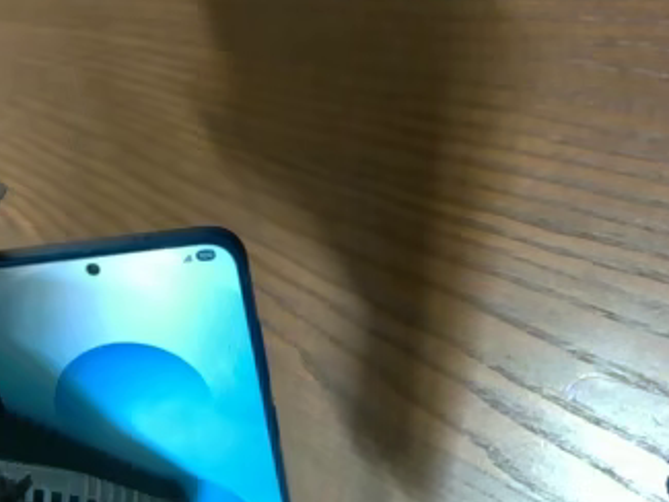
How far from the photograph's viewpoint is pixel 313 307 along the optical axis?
0.28 m

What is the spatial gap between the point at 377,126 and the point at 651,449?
0.14 m

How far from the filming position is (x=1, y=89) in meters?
0.46

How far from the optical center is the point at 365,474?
0.28m

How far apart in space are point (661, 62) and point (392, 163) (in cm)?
9.5

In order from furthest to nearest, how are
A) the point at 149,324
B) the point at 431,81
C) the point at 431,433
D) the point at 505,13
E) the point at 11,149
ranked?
the point at 11,149
the point at 431,433
the point at 431,81
the point at 505,13
the point at 149,324

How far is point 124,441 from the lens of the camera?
0.621ft

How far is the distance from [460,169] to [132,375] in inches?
4.88

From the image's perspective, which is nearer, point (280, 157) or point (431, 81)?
point (431, 81)

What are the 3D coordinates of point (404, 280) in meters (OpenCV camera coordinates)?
(0.026, 0.011, 0.250)

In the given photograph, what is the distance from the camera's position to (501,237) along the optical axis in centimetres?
22.0

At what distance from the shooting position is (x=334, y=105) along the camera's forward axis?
259 millimetres

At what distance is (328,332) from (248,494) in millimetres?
92

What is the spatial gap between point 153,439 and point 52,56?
0.974ft

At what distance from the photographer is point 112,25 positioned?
1.157 feet

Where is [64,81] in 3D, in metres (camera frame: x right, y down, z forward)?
(-0.161, -0.101, 0.395)

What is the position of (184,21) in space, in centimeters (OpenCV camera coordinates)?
(-7.1, -10.8, 31.2)

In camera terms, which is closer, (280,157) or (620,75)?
(620,75)

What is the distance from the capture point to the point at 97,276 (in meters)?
0.16

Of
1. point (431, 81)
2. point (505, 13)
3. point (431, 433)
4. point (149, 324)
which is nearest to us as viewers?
point (149, 324)

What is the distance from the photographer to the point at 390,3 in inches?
9.26

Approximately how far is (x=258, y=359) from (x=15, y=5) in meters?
0.36

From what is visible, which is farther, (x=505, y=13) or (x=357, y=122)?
(x=357, y=122)
